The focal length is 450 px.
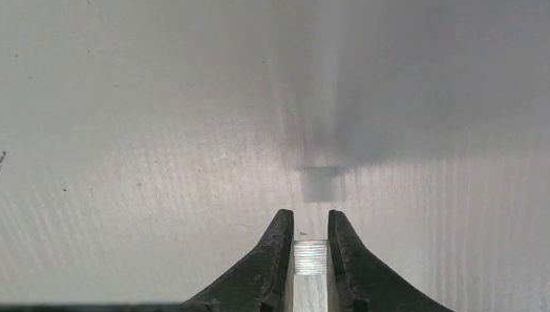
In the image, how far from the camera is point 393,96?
0.146 m

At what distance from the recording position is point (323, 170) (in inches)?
6.40

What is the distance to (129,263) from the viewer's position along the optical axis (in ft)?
0.645

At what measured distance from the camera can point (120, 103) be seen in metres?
0.163

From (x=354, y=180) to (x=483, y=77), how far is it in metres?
0.056

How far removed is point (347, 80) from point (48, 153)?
11.5 centimetres

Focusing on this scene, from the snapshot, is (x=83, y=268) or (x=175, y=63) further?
(x=83, y=268)

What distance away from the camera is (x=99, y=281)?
0.204 meters

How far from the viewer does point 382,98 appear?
0.147 meters

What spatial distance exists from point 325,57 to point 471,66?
1.83 inches

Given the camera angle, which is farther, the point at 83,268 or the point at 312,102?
the point at 83,268

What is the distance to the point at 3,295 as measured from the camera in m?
0.216

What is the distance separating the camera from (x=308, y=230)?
0.176 meters

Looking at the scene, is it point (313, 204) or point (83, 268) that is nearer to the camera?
point (313, 204)

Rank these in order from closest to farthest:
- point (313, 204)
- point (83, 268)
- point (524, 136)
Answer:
point (524, 136) < point (313, 204) < point (83, 268)

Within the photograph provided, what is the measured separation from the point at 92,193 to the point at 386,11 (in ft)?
0.424

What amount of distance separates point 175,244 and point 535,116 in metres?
0.143

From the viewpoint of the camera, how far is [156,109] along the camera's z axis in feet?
0.531

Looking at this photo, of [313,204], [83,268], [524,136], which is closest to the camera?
[524,136]

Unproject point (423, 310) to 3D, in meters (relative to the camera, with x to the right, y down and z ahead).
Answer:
(0.024, 0.025, 0.069)

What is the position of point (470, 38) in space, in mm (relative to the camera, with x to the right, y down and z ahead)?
(60, -36, 134)

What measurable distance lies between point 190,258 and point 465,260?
112 millimetres

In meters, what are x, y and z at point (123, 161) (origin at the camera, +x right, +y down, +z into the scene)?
(-0.056, 0.002, 0.174)
